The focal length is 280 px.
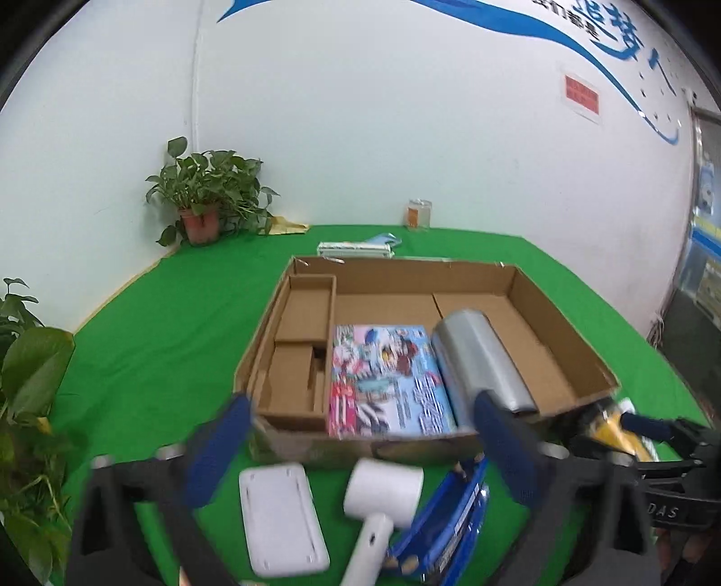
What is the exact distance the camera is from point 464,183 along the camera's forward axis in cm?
102.0

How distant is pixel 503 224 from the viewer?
113.1cm

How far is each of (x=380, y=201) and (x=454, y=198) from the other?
1.032 feet

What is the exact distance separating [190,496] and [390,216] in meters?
1.133

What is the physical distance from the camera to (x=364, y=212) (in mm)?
1076

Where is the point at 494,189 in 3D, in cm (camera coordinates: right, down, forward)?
(58.1, -52.9, 103.8)

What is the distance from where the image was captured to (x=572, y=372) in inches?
13.63

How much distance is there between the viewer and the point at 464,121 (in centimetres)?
86.5

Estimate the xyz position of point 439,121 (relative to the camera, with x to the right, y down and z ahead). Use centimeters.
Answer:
(29.8, -72.7, 86.0)

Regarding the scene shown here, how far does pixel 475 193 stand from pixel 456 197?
9.3 cm

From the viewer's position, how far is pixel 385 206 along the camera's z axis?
41.87 inches

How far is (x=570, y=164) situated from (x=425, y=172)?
815mm

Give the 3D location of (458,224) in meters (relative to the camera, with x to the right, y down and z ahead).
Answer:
(0.423, -0.372, 1.122)

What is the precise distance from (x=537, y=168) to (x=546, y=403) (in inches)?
45.76

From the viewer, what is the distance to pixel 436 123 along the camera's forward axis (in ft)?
2.843

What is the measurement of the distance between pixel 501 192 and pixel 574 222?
535mm

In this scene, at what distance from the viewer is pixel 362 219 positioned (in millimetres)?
1088

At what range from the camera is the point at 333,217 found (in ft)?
3.548
